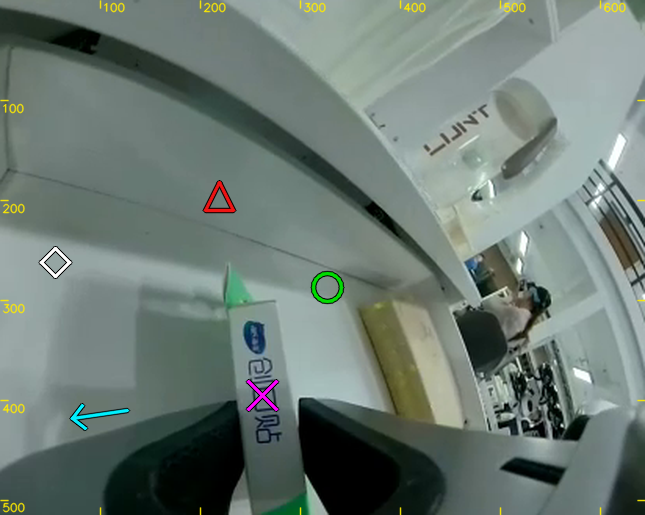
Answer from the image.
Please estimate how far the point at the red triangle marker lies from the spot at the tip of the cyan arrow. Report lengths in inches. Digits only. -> 6.0
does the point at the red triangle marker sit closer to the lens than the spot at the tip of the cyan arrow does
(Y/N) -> N
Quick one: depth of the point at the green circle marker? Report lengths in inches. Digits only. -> 10.4
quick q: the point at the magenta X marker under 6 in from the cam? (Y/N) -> Y
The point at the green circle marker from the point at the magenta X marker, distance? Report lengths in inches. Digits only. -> 7.4
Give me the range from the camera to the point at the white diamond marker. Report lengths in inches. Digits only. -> 2.9
